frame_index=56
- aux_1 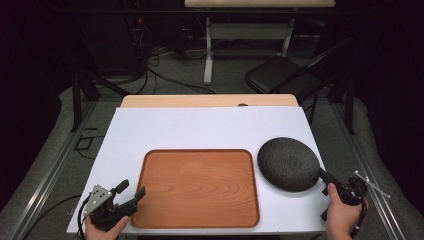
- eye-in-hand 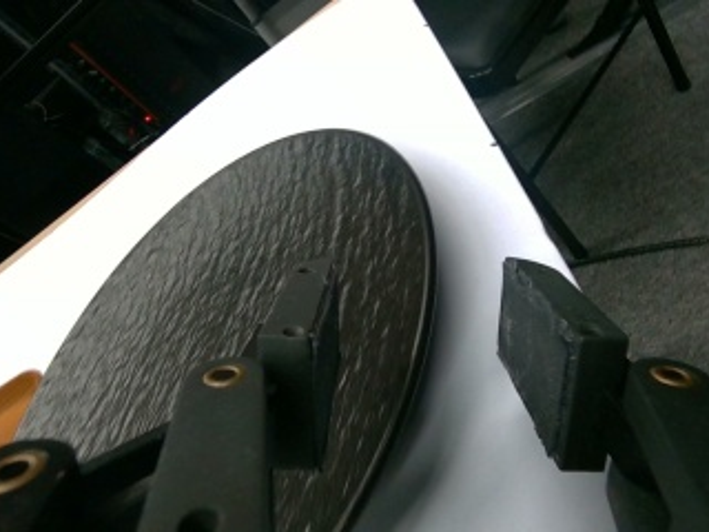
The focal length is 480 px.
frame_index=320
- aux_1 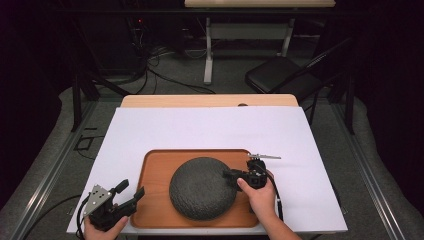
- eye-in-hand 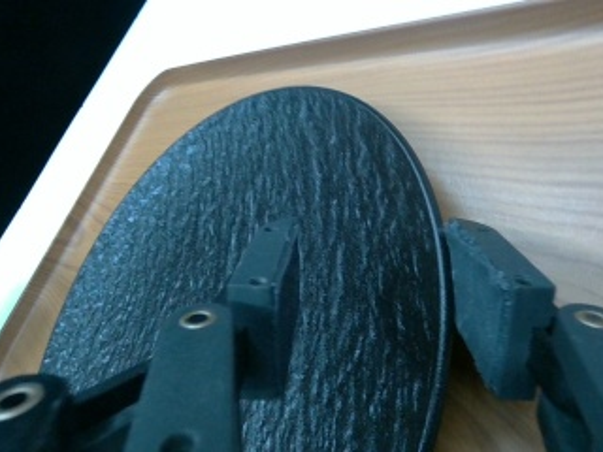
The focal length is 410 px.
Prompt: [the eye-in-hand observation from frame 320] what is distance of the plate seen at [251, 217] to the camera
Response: Around 18 centimetres

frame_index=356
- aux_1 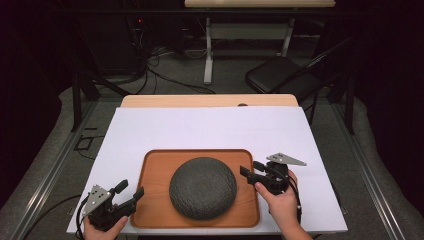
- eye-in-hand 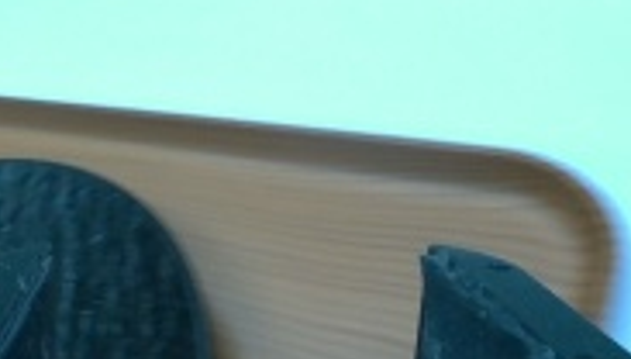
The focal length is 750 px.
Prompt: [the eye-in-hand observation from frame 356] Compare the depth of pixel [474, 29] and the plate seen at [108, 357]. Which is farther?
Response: Pixel [474, 29]

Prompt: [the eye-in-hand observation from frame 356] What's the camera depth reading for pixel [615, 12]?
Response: Around 27 centimetres

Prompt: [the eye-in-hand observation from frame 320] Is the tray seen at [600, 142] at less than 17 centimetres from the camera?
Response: Yes

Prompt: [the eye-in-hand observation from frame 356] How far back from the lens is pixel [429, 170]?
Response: Around 23 centimetres

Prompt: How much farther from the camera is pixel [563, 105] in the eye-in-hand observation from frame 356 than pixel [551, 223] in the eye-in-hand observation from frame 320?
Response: 14 centimetres

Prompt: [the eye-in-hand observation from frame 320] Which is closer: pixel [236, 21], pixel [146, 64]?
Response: Pixel [236, 21]

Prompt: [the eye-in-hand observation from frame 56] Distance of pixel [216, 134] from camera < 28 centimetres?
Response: No

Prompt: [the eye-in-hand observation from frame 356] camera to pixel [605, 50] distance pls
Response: Around 26 centimetres

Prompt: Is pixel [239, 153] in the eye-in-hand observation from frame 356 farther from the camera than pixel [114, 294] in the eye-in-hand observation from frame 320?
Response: Yes

